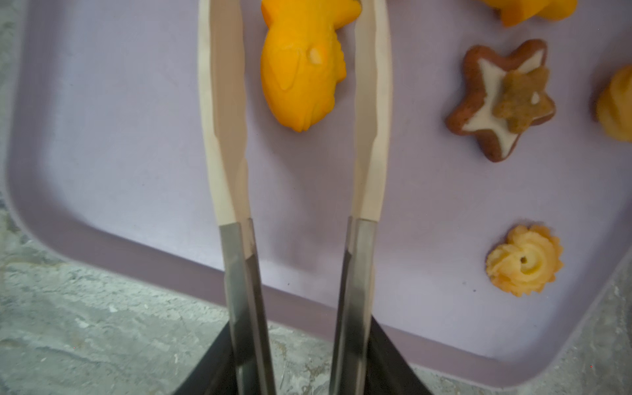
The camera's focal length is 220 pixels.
<question>What offset, measured in the gripper's frame, separates the fingertips from the lilac tray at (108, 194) (metres)? Round it. Format: JSON Positive means left and down and forward.</question>
<answer>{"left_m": 0.10, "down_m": -0.04, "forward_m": 0.03}</answer>
<question>how far forward must the claw go to be level with the brown star cookie at (494, 74)
I need it in metres. Round it. Format: JSON</question>
<answer>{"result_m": 0.05}</answer>
<question>The brown star cookie at (494, 74): left or right of the hand? Format: JSON</question>
<answer>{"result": "right"}</answer>
<question>The brown star cookie at (494, 74): how far above or below the gripper axis, as the wrist camera sees it (metres)? Round it. Format: JSON Positive means down.</question>
<answer>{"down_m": -0.09}</answer>
